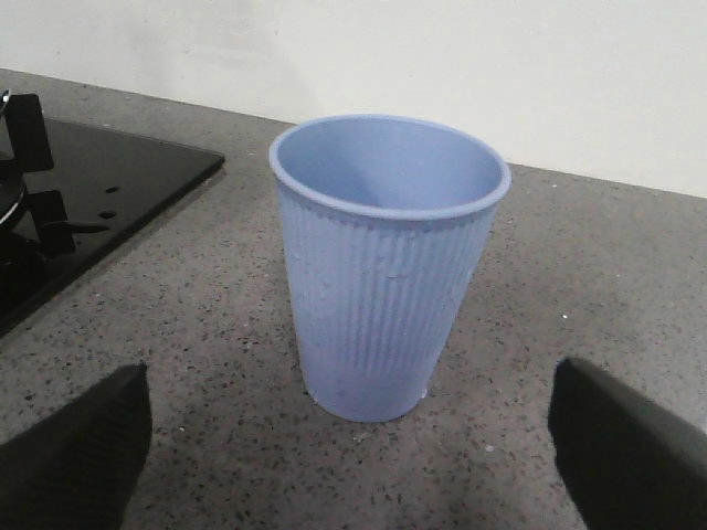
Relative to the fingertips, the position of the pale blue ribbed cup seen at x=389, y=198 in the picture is higher.
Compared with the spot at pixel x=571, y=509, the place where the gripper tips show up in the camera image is higher.
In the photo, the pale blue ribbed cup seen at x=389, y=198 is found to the right of the gripper.
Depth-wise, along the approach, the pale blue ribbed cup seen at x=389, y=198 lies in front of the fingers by 11.8 cm.
